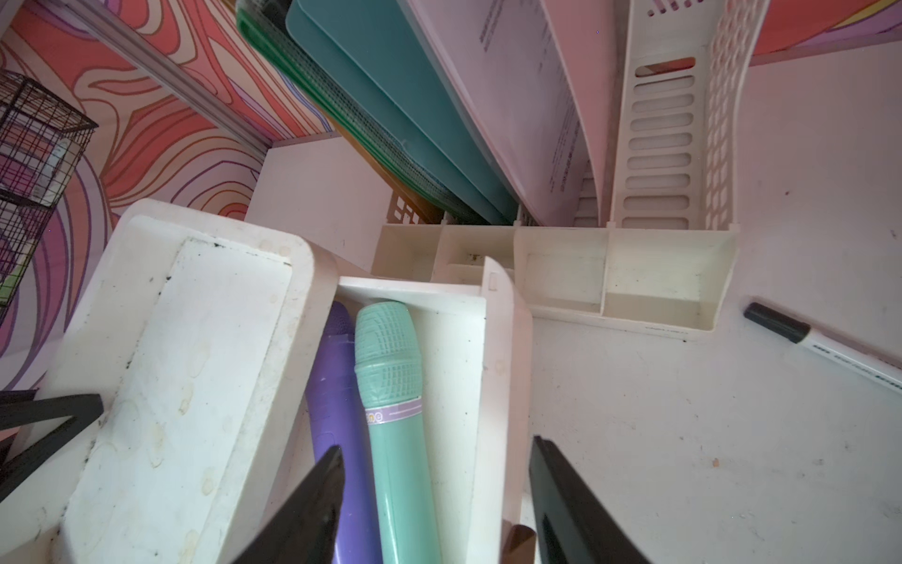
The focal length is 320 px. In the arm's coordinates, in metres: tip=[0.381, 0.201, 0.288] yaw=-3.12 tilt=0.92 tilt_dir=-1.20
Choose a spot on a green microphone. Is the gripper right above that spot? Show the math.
Green microphone: pixel (395, 390)
Going straight down, the gripper lands at: (488, 447)
Offset right in the image ≈ -0.063 m
Offset up in the image ≈ 0.026 m
Image right, in the arm's axes = (cos(yaw), sin(yaw)) = (cos(-3.12), sin(-3.12)) = (-1.000, -0.022)
Image up, in the arm's axes = (-sin(yaw), cos(yaw)) = (0.022, -1.000)
Move = offset right × image right + offset up × image up = -0.063 × (-1.000, -0.022) + 0.026 × (0.022, -1.000) = (0.064, -0.025) m
New position = tip + move = (0.381, 0.201) + (0.064, -0.025) = (0.445, 0.176) m
Distance to move = √(0.064² + (-0.025)²) = 0.069 m
Lined up (within 0.02 m)? 0.069 ≥ 0.02, so no
